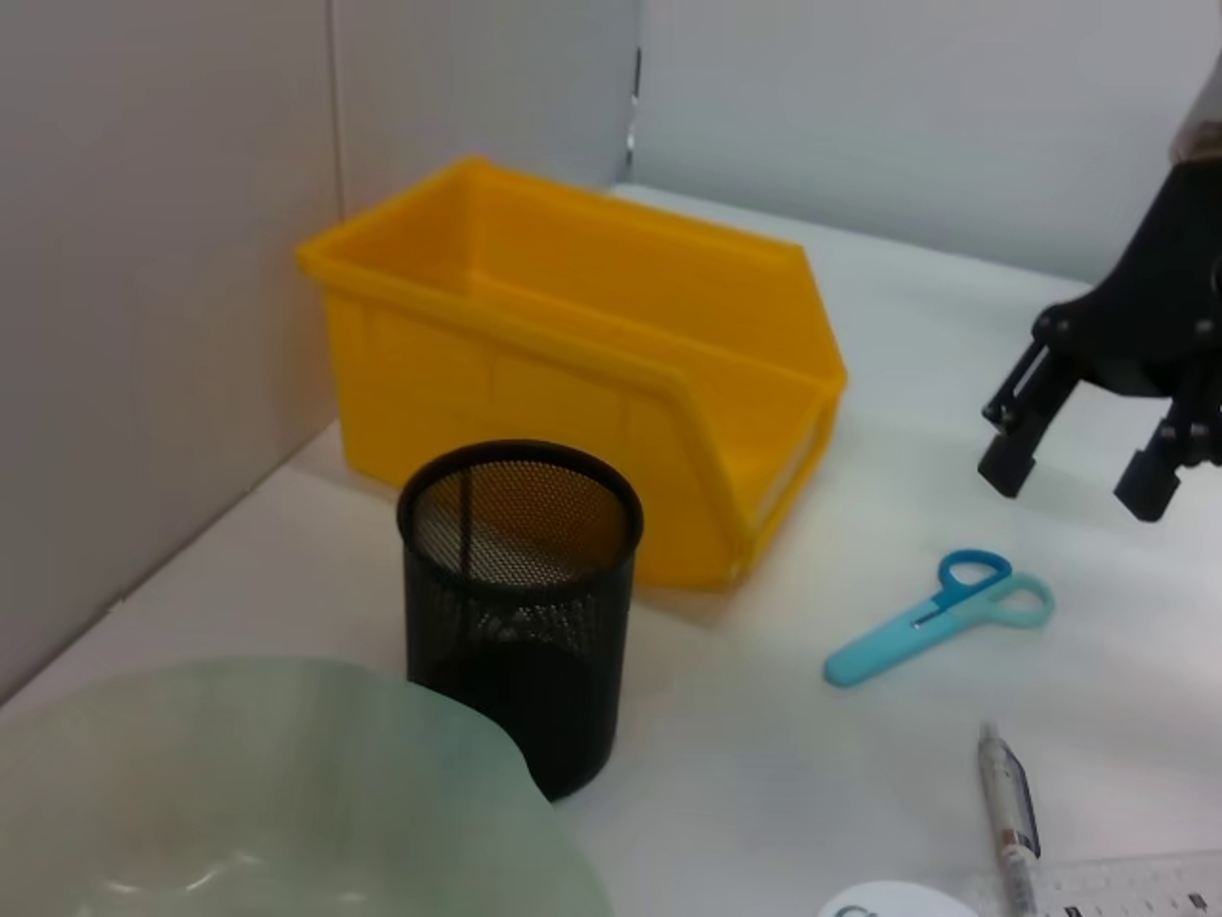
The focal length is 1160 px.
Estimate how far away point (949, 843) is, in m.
0.419
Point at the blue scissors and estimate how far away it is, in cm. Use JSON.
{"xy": [938, 618], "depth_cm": 50.7}
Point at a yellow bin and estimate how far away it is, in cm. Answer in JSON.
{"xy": [573, 383], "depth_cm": 47.0}
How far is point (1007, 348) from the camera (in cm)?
73.1
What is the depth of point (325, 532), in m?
0.539
